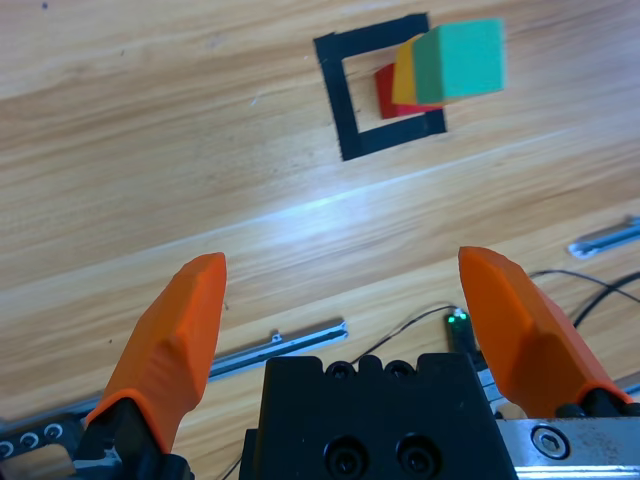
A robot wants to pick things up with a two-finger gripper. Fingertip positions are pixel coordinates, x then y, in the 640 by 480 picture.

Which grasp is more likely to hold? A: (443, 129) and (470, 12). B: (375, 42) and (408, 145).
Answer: A

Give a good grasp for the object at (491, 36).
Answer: [[435, 16], [468, 117]]

